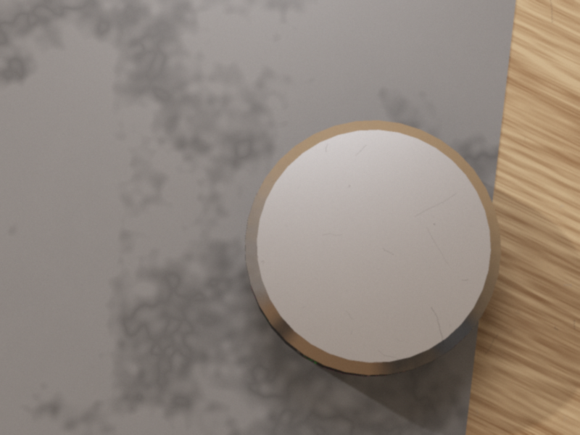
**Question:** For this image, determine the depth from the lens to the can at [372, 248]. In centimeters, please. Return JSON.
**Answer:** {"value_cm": 48.5}

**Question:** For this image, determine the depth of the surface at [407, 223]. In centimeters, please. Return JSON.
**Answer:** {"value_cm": 48.6}

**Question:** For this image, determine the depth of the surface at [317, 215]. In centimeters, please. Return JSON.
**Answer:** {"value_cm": 48.6}

